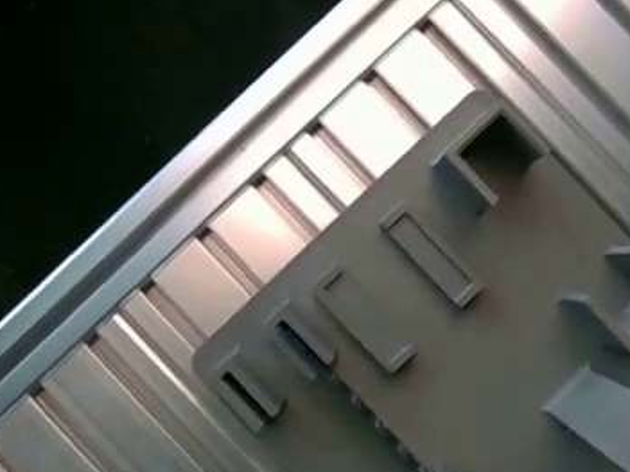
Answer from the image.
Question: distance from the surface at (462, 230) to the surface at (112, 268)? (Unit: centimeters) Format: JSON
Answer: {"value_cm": 18.3}

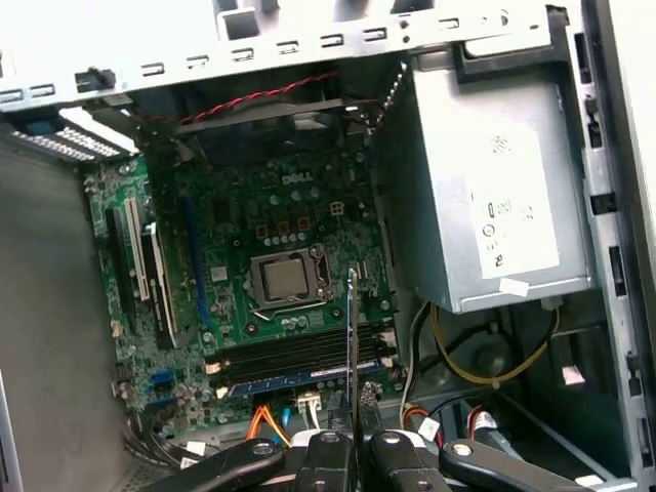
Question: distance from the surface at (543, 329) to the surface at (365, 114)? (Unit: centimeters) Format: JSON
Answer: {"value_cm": 22.0}

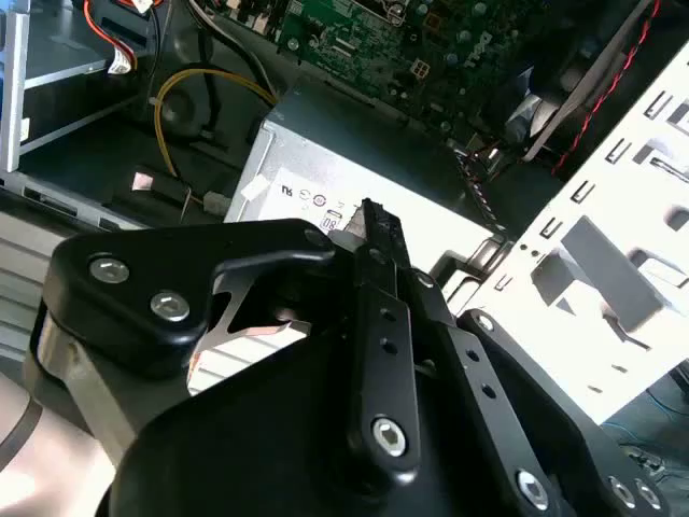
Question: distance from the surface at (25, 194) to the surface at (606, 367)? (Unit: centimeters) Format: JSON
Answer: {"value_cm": 56.7}

